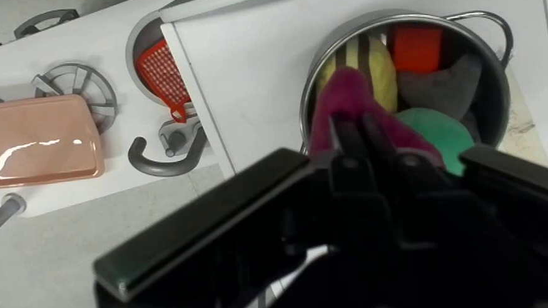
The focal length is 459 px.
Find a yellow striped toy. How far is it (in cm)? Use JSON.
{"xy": [371, 65], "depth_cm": 27.0}
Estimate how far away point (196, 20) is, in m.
0.313
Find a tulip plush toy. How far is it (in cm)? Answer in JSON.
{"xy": [343, 92], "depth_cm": 17.9}
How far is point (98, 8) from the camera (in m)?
1.144
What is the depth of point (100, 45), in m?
0.716
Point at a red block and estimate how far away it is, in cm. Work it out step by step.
Pixel: (417, 49)
Opposite edges: (390, 47), (440, 49)
Span in the image = √((440 - 390)² + (49 - 47)²) = 50 px
Real span ≈ 3.1 cm
Depth = focal length · real span / span in the image = 459 · 3.1 / 50 = 28.5 cm
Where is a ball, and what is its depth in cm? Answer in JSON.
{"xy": [440, 134], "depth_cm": 24.0}
